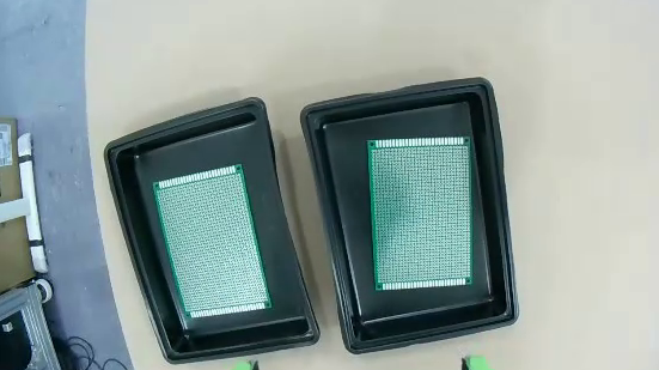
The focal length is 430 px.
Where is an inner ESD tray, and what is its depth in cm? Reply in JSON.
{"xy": [380, 319], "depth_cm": 35.2}
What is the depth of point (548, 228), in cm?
33.8
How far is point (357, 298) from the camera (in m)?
0.35
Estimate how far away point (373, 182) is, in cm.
32.7
